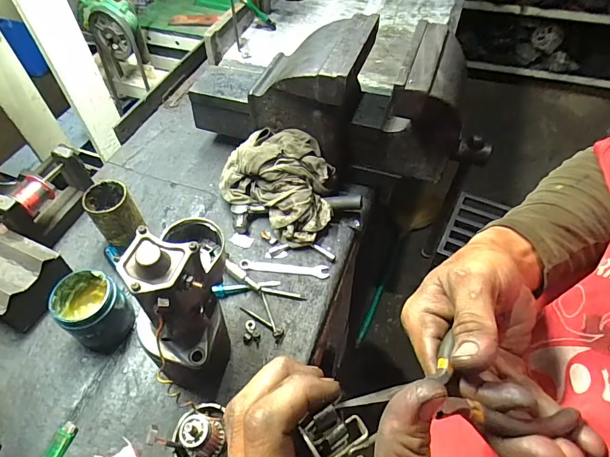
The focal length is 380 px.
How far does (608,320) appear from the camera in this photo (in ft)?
0.823

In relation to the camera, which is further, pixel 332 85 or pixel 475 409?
pixel 332 85

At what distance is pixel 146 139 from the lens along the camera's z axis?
0.916 m

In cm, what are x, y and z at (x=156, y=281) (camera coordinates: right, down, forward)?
(-14.7, 5.3, 36.5)

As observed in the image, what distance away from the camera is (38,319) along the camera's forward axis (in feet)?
2.013

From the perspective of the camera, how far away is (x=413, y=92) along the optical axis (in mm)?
545

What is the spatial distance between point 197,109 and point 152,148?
18.0 centimetres

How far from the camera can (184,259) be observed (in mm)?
383

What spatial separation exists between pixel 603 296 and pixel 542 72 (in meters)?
2.703

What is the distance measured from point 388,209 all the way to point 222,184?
1141 millimetres

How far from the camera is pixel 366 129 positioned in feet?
2.260

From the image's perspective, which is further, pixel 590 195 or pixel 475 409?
pixel 590 195

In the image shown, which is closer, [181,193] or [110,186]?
[110,186]

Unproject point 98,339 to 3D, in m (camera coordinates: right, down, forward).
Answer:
(-0.316, 0.170, 0.560)

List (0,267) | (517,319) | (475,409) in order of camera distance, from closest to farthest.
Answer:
(475,409) < (517,319) < (0,267)

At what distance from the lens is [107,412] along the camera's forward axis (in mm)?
538

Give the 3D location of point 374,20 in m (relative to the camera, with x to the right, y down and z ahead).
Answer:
(0.115, -0.349, 0.647)

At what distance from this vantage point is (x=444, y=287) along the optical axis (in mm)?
263

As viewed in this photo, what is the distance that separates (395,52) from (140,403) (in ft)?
3.423

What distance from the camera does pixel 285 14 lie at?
1.247 m

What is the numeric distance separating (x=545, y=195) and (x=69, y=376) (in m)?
0.665

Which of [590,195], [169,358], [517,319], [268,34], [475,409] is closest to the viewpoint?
[475,409]

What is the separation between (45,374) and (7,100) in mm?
851
